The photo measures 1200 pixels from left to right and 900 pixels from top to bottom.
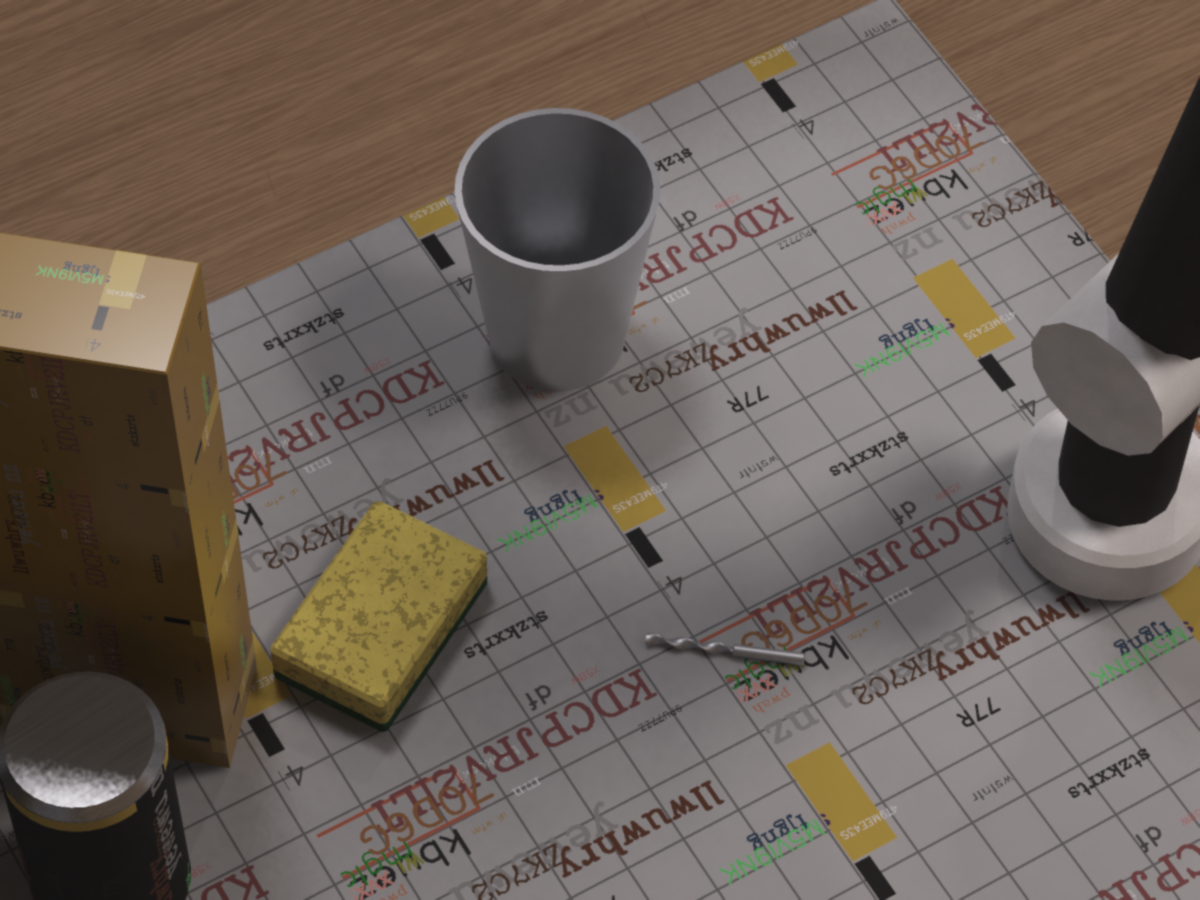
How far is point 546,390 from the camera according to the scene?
1604 millimetres

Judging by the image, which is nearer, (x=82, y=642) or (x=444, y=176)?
(x=82, y=642)

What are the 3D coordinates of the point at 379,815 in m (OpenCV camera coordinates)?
(-0.093, 0.154, 1.484)

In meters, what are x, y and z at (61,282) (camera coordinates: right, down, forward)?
(-0.194, -0.060, 1.272)

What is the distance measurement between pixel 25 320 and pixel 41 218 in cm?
123.7

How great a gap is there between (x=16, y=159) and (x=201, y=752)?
110.2 cm

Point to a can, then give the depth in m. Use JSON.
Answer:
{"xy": [93, 792], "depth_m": 1.351}

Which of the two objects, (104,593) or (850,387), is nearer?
(104,593)

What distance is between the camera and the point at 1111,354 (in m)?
1.413

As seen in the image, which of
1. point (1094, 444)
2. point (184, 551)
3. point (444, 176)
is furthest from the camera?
point (444, 176)

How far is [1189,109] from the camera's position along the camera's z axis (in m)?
1.312

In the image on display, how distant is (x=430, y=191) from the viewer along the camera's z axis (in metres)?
2.497

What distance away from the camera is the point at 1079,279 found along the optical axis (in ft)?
5.389

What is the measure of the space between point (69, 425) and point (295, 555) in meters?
0.276

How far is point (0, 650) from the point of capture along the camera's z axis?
1.444 meters

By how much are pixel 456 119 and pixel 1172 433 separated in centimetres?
113.9

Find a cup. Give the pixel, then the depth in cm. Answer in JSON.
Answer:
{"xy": [557, 217], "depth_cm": 160.2}

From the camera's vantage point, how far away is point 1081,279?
1.643 meters

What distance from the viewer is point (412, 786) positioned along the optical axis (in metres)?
1.492
